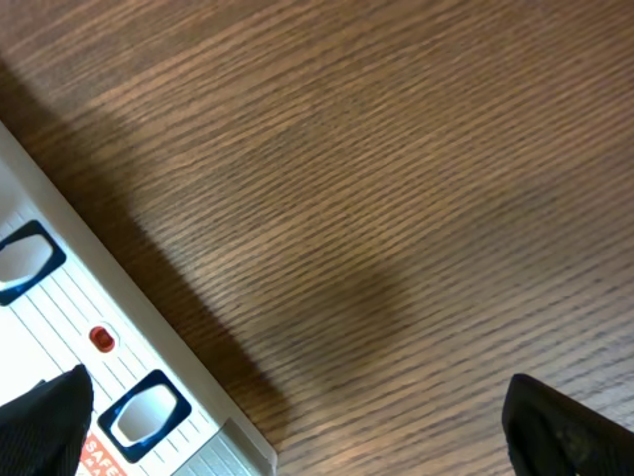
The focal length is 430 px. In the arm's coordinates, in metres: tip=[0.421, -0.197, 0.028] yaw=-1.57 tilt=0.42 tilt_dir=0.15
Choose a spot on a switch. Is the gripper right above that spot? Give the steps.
Switch: pixel (19, 259)
Where the gripper would land: (306, 349)
Offset right in the picture ≈ -0.078 m
Offset up in the picture ≈ 0.028 m
Picture right, in the arm's axes = (cos(yaw), sin(yaw)) = (cos(-1.57), sin(-1.57)) = (0.001, -1.000)
Picture up, in the arm's axes = (-sin(yaw), cos(yaw)) = (1.000, 0.001)
Move = offset right × picture right + offset up × picture up = -0.078 × (0.001, -1.000) + 0.028 × (1.000, 0.001) = (0.028, 0.078) m
Goal = tip + move = (0.421, -0.197) + (0.028, 0.078) = (0.449, -0.119) m
Distance to move = √(0.028² + 0.078²) = 0.083 m
Lined up (within 0.02 m)? 0.083 ≥ 0.02, so no
